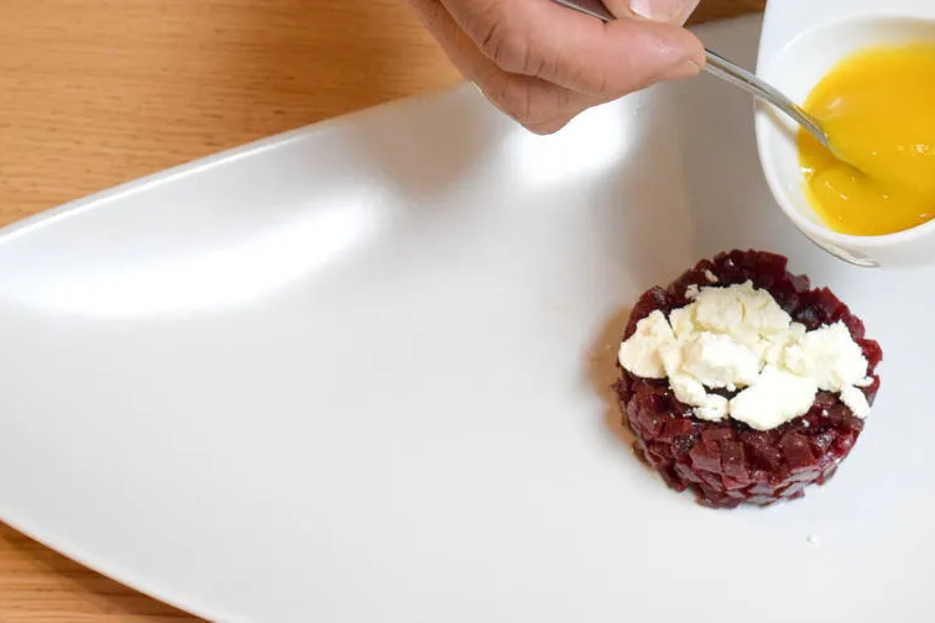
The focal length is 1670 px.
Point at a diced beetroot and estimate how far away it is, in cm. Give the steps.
Pixel: (735, 444)
Opposite edges: (719, 507), (778, 256)
Size in pixels = sqrt((778 - 719)^2 + (507 - 256)^2) = 258 px
Actual size ≈ 7.3 cm
Distance from the camera = focal length * actual size / size in pixels = 1670 * 7.3 / 258 = 47.3 cm
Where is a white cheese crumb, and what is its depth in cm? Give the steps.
Pixel: (746, 356)
Opposite edges: (627, 339), (870, 378)
Size in pixels = sqrt((870 - 627)^2 + (378 - 339)^2) = 246 px
Actual size ≈ 7.0 cm
Distance from the camera = focal length * actual size / size in pixels = 1670 * 7.0 / 246 = 47.5 cm
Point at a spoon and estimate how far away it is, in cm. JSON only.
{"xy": [714, 59], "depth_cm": 44.2}
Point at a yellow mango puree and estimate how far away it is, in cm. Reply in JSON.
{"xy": [900, 137], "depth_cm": 45.7}
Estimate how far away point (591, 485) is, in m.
0.48
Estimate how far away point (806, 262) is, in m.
0.51
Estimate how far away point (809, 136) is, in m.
0.47
